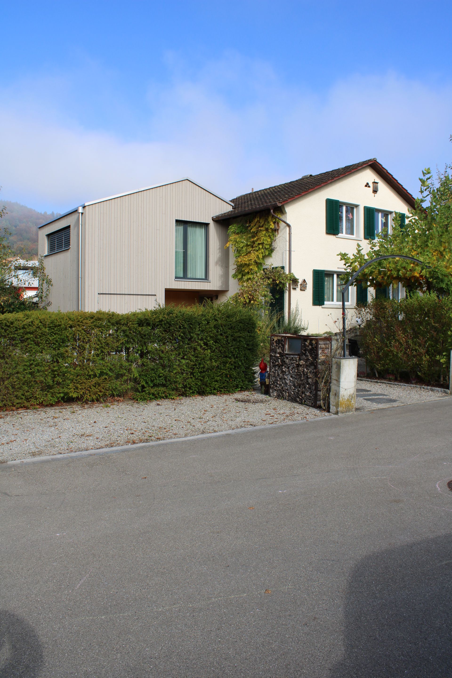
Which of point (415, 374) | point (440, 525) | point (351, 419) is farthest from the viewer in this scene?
point (415, 374)

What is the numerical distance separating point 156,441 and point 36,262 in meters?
19.3

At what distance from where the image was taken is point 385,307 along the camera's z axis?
553 inches

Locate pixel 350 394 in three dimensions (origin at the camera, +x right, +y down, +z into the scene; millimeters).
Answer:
(2520, 1114, 9992)

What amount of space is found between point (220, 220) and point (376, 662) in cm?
1857

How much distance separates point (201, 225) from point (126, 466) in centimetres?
1506

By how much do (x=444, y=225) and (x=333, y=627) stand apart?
1498 cm

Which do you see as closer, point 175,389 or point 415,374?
point 175,389

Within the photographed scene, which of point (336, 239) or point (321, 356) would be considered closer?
point (321, 356)

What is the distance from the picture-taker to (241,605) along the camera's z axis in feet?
10.5

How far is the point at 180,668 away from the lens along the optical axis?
8.58 ft

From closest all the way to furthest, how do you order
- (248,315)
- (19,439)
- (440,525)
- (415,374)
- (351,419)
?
(440,525), (19,439), (351,419), (248,315), (415,374)

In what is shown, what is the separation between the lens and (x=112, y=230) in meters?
17.6

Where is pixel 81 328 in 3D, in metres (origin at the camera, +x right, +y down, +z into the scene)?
(-2.86, -0.21, 9.79)

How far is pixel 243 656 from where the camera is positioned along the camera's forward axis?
270 centimetres

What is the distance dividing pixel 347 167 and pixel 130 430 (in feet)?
55.5

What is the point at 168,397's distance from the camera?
421 inches

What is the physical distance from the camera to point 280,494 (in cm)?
532

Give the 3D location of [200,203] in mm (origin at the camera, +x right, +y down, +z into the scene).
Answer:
(-1012, -5415, 19797)

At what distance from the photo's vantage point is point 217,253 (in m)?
20.4

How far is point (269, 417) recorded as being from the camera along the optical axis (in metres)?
9.50

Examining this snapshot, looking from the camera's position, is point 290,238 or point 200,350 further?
point 290,238

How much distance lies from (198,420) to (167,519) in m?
4.37
